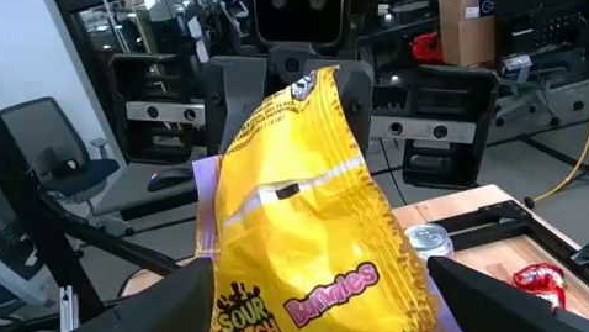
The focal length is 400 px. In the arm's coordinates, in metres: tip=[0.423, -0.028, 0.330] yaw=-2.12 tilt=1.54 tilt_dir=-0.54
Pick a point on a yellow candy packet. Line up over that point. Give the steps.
Yellow candy packet: pixel (330, 305)
Spot straight below the gripper: (325, 272)
Offset right in the image ≈ 0.000 m
Offset up in the image ≈ -0.015 m
Image right, in the arm's axes = (cos(yaw), sin(yaw)) = (cos(-2.12), sin(-2.12)) = (-0.522, -0.853)
Image up, in the arm's axes = (-sin(yaw), cos(yaw)) = (0.853, -0.522)
Move = offset right · image right + offset up · image up = 0.000 · (-0.522, -0.853) + (-0.015) · (0.853, -0.522) = (-0.013, 0.008) m
New position = tip + move = (0.423, -0.028) + (-0.013, 0.008) = (0.410, -0.020) m
Distance to move = √((-0.013)² + 0.008²) = 0.015 m
Already lined up (within 0.02 m)? 0.015 < 0.02, so yes
